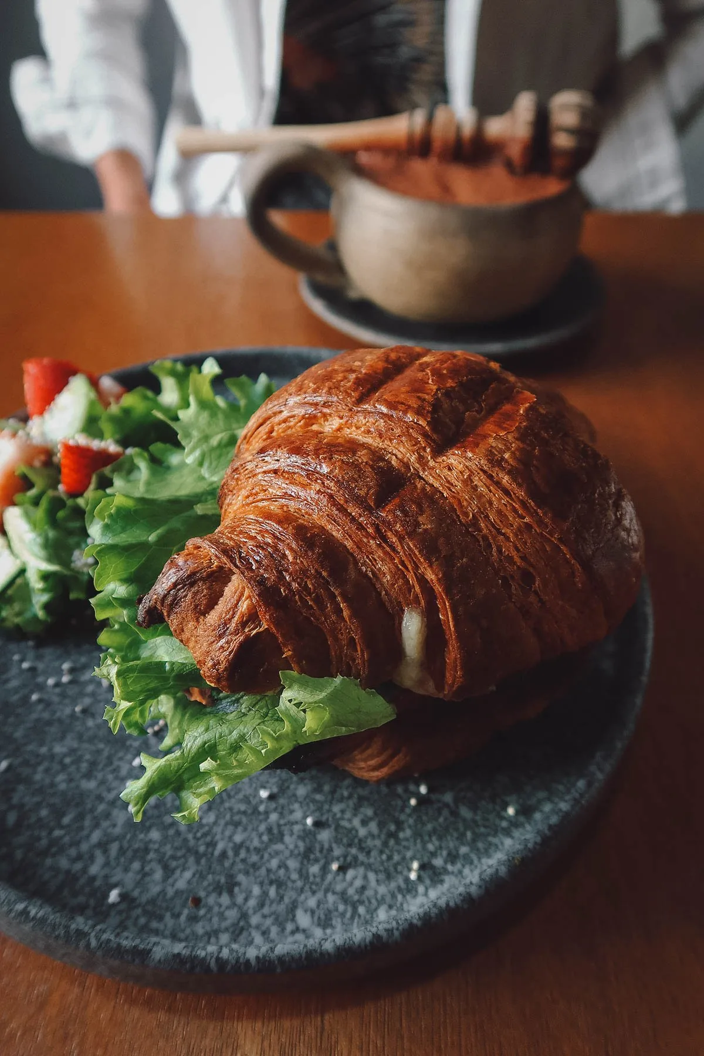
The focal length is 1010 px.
Operator: Which of these is closer to the viewer: the wooden honey dipper near (442, 134) or the croissant sandwich near (409, 549)? Format: JSON
Robot: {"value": "croissant sandwich"}
Operator: Find the distance between the dark saucer near (470, 337) and the camera. [m] Format: JSON
Robot: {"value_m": 0.431}
Operator: Tell me the depth offset from the melted cheese near (414, 654) to the sliced strawberry near (44, 381). [m] Format: JSON
Robot: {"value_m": 0.105}
Operator: What is the range offset of the ceramic mug near (420, 241) behind the surface at (691, 663) (m)? Format: JSON
Robot: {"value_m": 0.076}
Operator: Report the depth value at the surface at (379, 30). [m] Format: JSON
Robot: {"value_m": 0.606}
